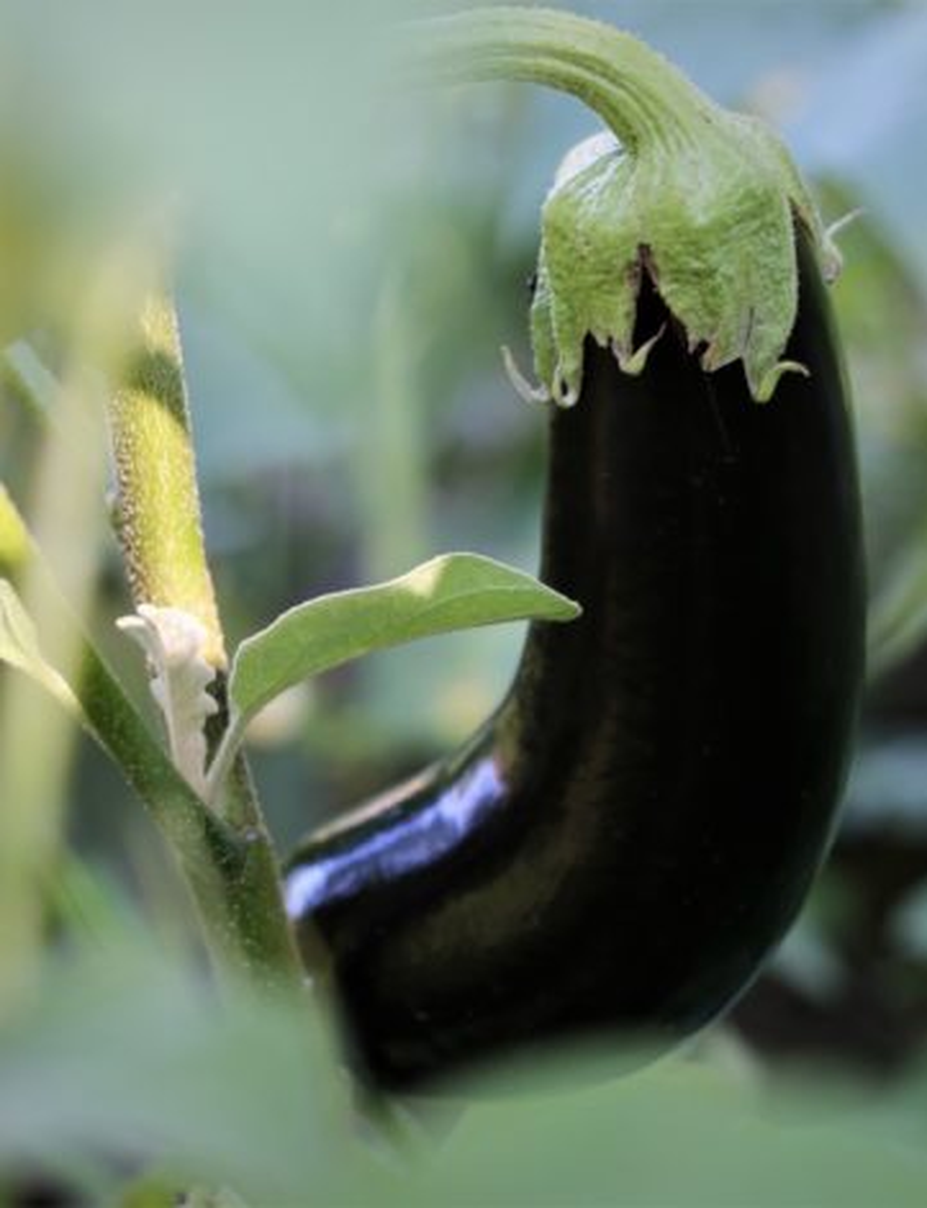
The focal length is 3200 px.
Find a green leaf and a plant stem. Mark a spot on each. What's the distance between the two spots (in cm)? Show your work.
Green leaf: pixel (386, 623), depth ≈ 55.8 cm
Plant stem: pixel (191, 589), depth ≈ 59.9 cm
Gap across the image ≈ 3.8 cm
Depth gap = 59.9 − 55.8 = 4.1 cm
Total distance = √(gap across the image² + depth gap²) = √(3.8² + 4.1²) = 5.6 cm
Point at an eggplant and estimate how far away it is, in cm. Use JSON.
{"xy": [627, 731], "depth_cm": 64.0}
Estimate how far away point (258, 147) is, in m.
0.334
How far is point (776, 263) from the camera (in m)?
0.607
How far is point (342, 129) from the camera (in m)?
0.339
